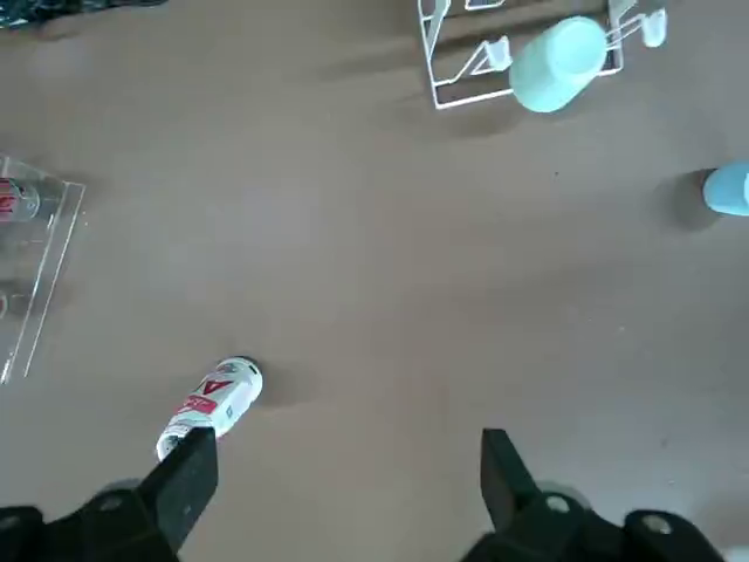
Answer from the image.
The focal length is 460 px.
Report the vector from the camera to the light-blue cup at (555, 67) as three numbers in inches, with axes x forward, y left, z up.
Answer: (15.9, -6.3, 7.8)
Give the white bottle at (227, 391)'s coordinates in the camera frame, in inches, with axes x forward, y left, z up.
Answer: (20.5, 6.7, -4.7)
